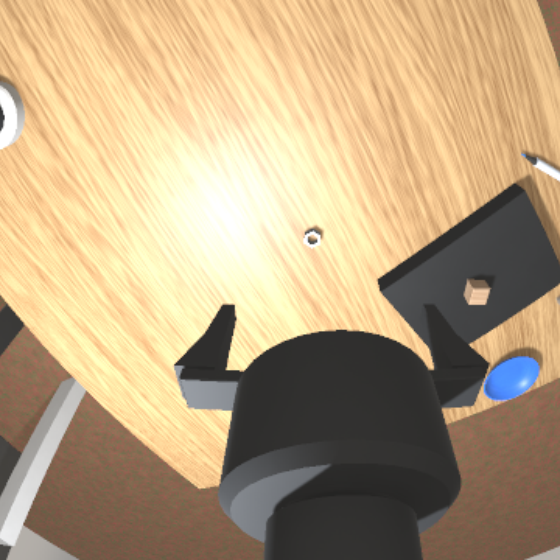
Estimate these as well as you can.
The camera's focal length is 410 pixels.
what sideways move puts the gripper in line with the cube at (476, 291)? Roughly is fine. My estimate is 198 millimeters to the right.
Is the box at (478, 252) less than 200 millimeters from where the fingers end? Reply YES or NO. NO
In order to align with the marker at (551, 171), should the arm translate left or right? Right.
Is the gripper currently to the right of the point at (83, 64), so that it must move left? Reply YES or NO. YES
From the tips of the fingers, how far is it to the nut at (316, 241)? Roughly is fine. The gap is 303 millimeters.
My fingers vs the point at (369, 111): how far apart, left to right? Roughly is fine. It comes to 56 millimeters to the right.
What forward advance puts the fingertips level with the point at (83, 64)? Roughly is fine. Around 294 millimeters to go.
